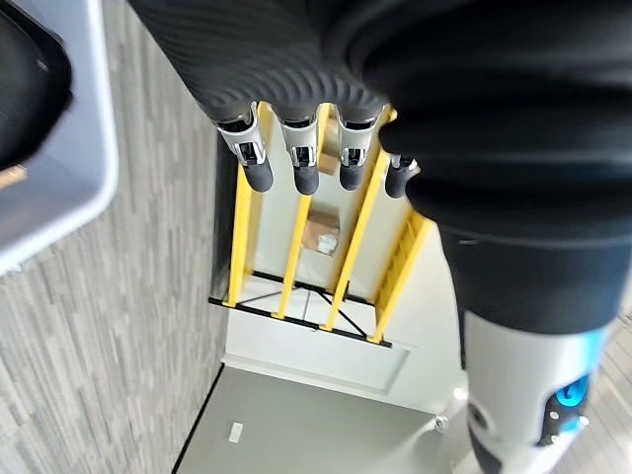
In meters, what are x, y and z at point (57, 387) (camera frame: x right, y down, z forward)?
(-0.704, 0.353, 0.818)

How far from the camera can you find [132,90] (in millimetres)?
837

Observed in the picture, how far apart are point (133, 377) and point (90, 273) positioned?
0.53 meters

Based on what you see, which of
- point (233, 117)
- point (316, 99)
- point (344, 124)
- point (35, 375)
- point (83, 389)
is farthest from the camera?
point (83, 389)

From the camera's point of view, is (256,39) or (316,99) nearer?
(256,39)

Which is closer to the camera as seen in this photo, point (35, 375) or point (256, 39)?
point (256, 39)

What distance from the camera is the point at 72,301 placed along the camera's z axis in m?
0.81

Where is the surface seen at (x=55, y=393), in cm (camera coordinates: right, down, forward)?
(-70.9, 36.8, 81.6)

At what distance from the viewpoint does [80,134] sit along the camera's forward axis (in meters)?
0.26

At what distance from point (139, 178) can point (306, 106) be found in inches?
40.68

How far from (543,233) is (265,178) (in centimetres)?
14.7

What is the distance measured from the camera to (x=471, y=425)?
0.07m

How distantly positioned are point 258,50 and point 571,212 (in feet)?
0.23

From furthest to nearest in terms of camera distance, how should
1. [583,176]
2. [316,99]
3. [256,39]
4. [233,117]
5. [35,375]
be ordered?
1. [35,375]
2. [233,117]
3. [316,99]
4. [256,39]
5. [583,176]

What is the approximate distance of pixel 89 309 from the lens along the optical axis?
86.7 centimetres

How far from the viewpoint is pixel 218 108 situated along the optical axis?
0.10 metres

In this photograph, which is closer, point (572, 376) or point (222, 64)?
point (572, 376)

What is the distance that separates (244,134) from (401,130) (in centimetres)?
9.2

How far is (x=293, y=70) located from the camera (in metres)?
0.08

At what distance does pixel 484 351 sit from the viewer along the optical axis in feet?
0.21

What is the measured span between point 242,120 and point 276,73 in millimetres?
46

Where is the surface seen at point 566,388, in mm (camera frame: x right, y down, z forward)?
(46, 25, 58)

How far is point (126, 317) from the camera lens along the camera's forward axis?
1.04 meters
